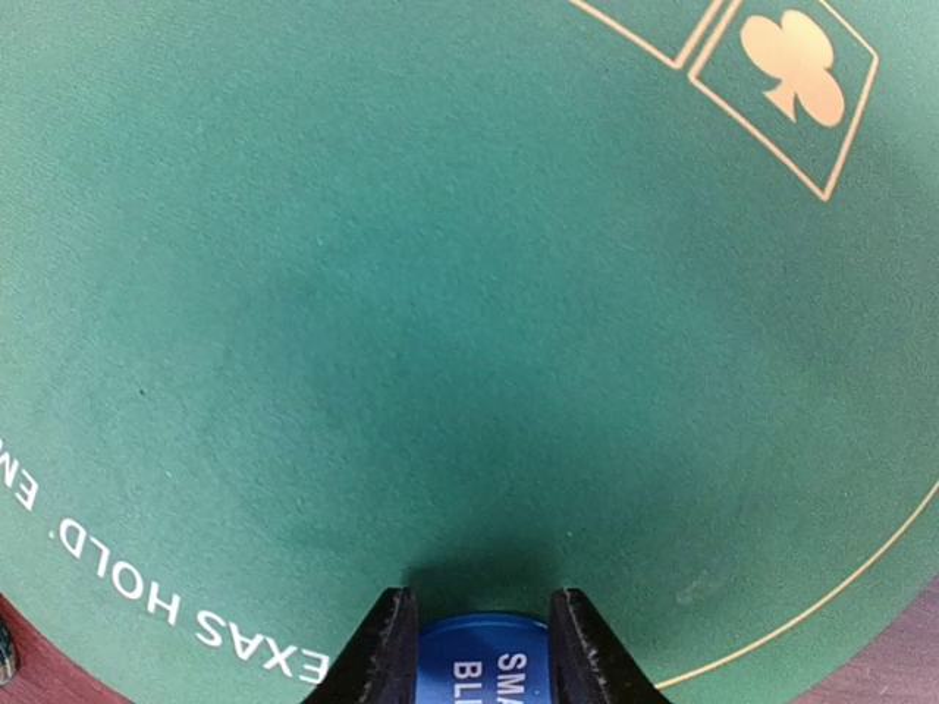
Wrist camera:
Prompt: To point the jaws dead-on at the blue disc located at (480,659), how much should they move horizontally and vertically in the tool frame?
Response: left by 0.1 centimeters and down by 1.0 centimeters

